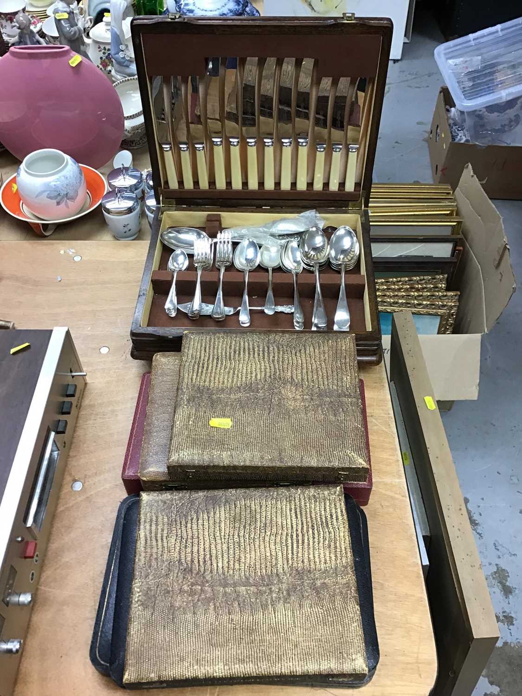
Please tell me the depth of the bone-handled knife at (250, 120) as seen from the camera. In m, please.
It's about 1.394 metres away.
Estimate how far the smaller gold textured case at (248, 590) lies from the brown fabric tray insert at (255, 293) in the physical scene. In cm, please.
55.1 centimetres or so.
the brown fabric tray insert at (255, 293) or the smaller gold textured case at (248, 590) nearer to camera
Should be the smaller gold textured case.
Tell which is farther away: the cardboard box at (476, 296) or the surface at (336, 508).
That's the cardboard box at (476, 296).
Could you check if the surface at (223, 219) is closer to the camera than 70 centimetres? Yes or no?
no
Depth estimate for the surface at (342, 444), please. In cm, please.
107.7 centimetres or so.
